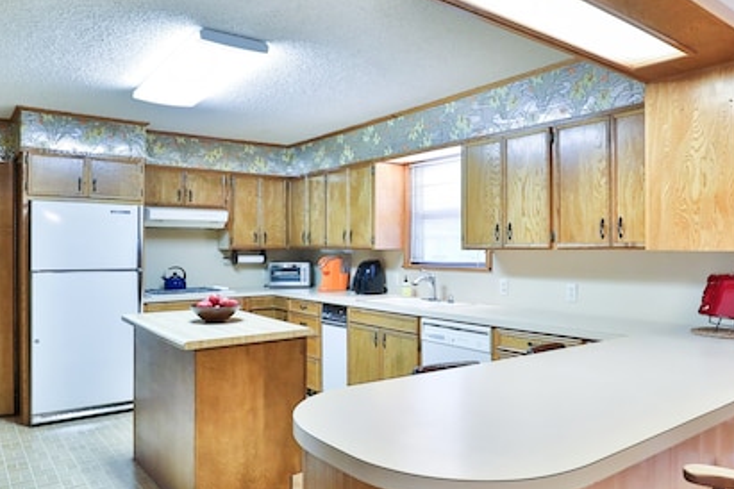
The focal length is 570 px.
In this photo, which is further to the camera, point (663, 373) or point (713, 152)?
point (713, 152)

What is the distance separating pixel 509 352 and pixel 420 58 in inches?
67.5

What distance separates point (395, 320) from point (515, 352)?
1.06m

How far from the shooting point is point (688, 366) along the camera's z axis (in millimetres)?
1889

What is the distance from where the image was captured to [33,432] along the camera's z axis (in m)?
4.14

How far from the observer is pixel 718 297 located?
2536 millimetres

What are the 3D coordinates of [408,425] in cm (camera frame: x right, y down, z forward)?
(10, 41, 129)

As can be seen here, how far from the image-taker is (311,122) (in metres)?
4.82

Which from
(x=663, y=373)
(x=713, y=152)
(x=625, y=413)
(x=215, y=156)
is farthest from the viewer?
(x=215, y=156)

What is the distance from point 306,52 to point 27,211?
2659 mm

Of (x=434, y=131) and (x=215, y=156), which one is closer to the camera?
(x=434, y=131)

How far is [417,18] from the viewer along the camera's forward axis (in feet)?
8.45

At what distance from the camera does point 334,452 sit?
45.1 inches

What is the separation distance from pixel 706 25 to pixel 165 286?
4788 mm

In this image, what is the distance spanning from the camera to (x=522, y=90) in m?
3.51

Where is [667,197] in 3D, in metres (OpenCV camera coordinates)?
(1.27, -0.20, 2.35)

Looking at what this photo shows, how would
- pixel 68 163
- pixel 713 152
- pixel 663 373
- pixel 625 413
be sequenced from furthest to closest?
1. pixel 68 163
2. pixel 713 152
3. pixel 663 373
4. pixel 625 413

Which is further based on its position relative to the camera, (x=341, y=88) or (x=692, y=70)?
(x=341, y=88)

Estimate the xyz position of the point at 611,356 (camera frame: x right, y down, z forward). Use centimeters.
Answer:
(92, 42, 208)

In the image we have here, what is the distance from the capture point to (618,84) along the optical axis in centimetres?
293

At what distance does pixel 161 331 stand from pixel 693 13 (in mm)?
2684

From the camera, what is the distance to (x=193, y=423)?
2.76 m

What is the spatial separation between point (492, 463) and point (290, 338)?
79.9 inches
